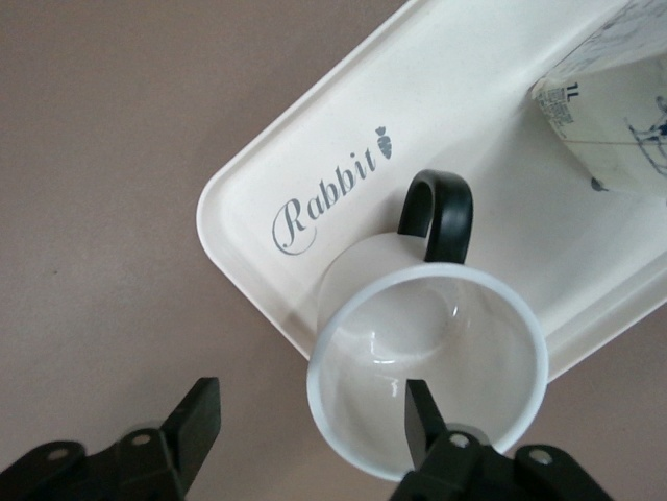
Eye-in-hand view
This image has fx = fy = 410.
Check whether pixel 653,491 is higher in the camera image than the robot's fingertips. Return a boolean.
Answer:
false
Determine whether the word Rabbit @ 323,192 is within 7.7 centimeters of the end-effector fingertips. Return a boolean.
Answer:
false
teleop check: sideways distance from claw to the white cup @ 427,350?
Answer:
right: 0.066 meters
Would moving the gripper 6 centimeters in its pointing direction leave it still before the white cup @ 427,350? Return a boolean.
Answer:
true
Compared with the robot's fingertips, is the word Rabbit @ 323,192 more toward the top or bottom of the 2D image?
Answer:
top
